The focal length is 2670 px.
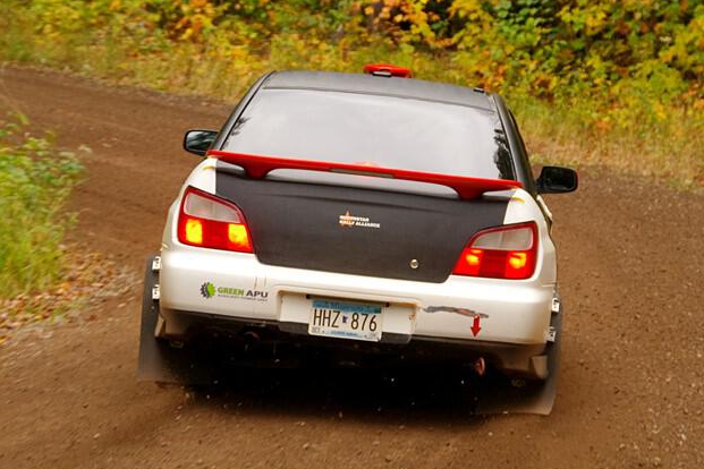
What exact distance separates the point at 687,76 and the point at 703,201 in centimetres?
1406

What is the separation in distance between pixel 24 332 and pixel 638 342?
385 centimetres

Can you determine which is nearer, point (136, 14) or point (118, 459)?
point (118, 459)

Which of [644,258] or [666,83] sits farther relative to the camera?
[666,83]

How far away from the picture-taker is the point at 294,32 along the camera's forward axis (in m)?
49.7

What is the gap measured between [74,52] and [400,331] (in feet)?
104

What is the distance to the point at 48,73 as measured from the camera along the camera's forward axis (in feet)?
134

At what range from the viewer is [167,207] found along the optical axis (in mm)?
24287

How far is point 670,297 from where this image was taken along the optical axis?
1984 centimetres

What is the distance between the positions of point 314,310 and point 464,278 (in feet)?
2.19

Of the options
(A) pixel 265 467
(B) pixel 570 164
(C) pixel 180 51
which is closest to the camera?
(A) pixel 265 467

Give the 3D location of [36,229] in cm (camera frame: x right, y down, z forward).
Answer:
(-235, -4, 1992)

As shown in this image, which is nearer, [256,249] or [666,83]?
[256,249]

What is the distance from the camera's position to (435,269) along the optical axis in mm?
11604

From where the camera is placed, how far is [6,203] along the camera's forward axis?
20016mm

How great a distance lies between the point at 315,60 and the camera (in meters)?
44.1

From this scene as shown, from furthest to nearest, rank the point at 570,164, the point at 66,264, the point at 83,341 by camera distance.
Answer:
1. the point at 570,164
2. the point at 66,264
3. the point at 83,341

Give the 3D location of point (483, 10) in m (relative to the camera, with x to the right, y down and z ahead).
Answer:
(2.20, -3.75, 44.77)

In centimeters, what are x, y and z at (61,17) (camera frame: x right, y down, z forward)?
(-490, -366, 4504)

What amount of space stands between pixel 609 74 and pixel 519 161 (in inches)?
1204

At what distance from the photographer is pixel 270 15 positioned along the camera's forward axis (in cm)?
5106

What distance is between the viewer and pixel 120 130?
31672 millimetres

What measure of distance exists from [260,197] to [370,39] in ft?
115
